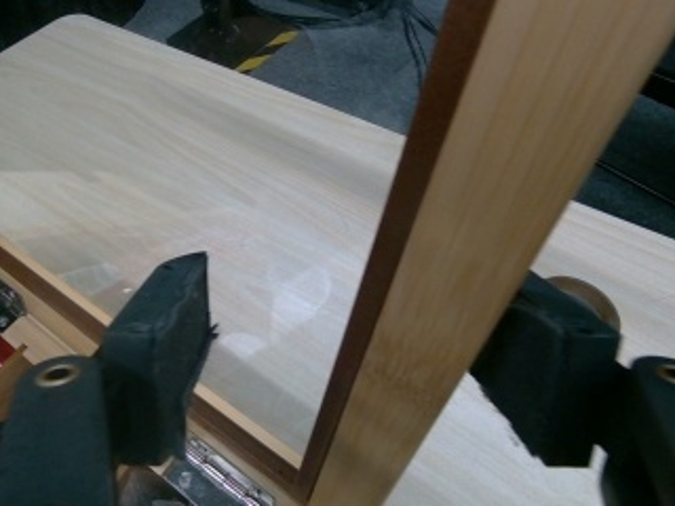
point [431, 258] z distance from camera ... 3 inches
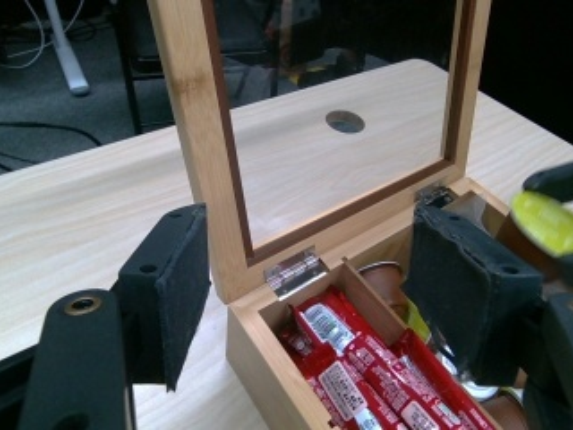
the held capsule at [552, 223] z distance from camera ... 8 inches
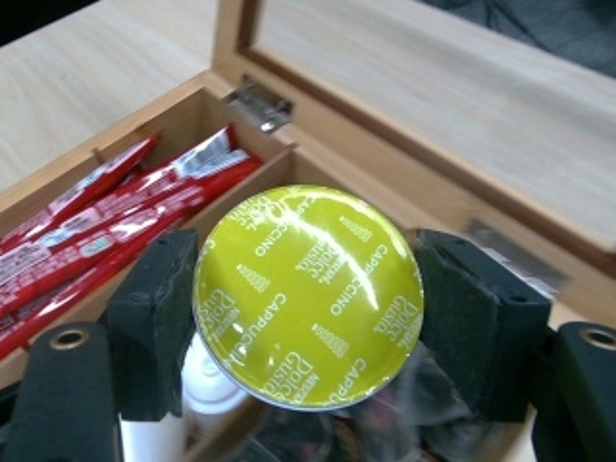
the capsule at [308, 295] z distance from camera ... 3 inches
